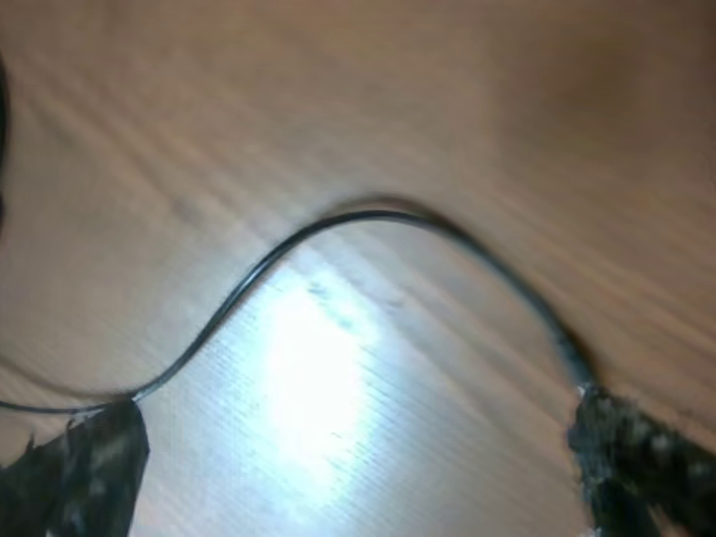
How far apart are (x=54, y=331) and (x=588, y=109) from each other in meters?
0.303

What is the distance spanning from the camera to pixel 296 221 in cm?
22.3

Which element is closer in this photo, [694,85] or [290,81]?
[694,85]

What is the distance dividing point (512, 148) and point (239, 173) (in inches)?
4.76

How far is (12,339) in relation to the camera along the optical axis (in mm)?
296

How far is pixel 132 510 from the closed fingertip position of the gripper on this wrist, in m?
0.043

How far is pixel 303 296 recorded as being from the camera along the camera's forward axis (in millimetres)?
231

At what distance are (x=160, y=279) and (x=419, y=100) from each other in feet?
0.522

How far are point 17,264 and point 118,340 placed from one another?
7.9 cm

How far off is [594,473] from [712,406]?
0.143 metres

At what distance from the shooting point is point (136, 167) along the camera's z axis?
0.787 ft

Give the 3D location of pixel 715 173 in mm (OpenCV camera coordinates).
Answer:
(128, -34, 174)

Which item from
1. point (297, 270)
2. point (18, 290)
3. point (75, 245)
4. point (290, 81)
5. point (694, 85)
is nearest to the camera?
point (694, 85)

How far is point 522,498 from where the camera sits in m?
0.226

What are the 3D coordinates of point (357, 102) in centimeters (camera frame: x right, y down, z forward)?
(0.0, -7.0, 20.3)

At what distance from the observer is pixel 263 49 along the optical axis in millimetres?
208

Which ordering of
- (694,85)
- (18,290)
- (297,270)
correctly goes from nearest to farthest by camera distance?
(694,85)
(297,270)
(18,290)

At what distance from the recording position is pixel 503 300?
206 mm

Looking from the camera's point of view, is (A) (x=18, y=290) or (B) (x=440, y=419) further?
(A) (x=18, y=290)

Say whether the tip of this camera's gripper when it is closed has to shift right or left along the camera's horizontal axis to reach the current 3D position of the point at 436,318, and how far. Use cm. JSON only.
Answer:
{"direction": "right", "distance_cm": 3.7}

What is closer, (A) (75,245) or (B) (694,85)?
(B) (694,85)

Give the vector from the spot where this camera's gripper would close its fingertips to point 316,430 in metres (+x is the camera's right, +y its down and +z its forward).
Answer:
(-0.019, 0.049, 0.153)

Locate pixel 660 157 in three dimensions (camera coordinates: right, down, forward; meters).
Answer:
(0.110, -0.041, 0.178)

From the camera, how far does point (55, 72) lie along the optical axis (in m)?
0.240

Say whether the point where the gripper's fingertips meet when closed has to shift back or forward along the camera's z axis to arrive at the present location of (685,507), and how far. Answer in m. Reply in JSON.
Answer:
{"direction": "back", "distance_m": 0.029}

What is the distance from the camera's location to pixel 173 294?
0.252m

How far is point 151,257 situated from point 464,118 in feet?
0.557
